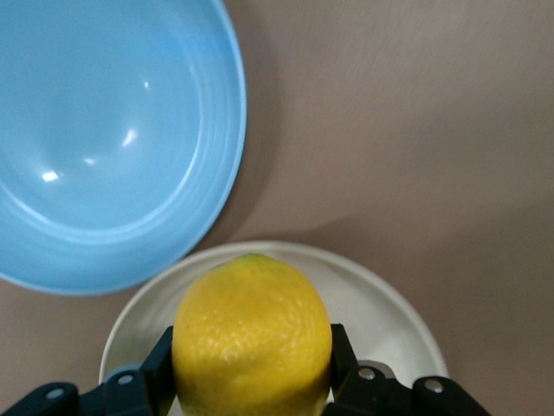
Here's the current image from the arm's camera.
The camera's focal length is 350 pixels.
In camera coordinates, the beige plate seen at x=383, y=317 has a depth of 17.3 centimetres.
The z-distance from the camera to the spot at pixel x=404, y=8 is 15.1 centimetres.
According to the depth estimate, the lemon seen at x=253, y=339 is 11.0 centimetres from the camera.
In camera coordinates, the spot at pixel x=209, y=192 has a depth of 17.1 centimetres.
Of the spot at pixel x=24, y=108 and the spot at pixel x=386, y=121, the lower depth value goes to the spot at pixel x=386, y=121.
